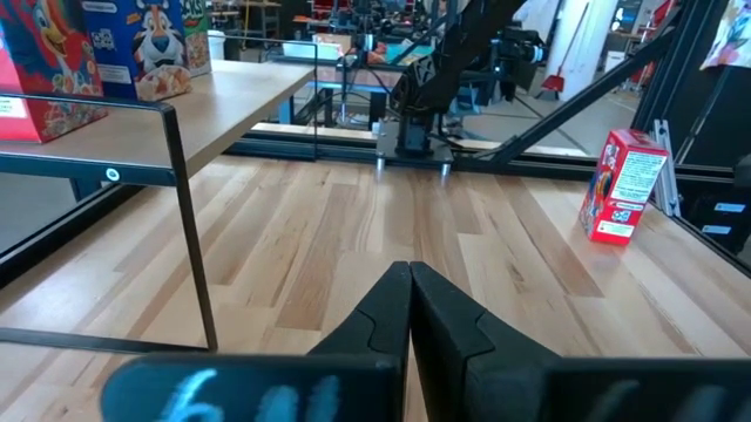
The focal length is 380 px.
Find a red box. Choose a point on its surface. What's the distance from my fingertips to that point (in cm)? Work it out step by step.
Where the fingertips would meet: at (413, 280), depth ≈ 11.0 cm
Red box: at (631, 158), depth ≈ 40.9 cm
Forward = object depth − fingertip depth = 40.9 − 11.0 = 29.9 cm
Right of the fingertips ≈ 26.6 cm
Down from the fingertips ≈ -7.9 cm
Total distance = √(forward² + right² + down²) = √(29.9² + 26.6² + (-7.9)²) = 40.8 cm
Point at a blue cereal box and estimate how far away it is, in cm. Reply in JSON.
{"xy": [136, 31], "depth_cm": 29.0}
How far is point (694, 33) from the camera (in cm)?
52.6
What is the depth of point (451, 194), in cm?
55.8
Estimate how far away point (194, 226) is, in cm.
22.9
